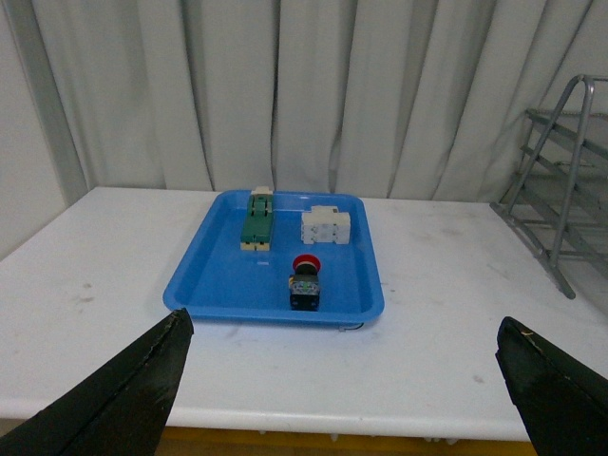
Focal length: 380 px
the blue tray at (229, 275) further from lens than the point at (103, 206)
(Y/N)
N

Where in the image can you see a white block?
(326, 226)

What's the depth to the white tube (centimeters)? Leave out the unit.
White tube not found

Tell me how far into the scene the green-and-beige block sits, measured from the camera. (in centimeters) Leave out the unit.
60.9

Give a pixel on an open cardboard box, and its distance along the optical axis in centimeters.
No open cardboard box visible

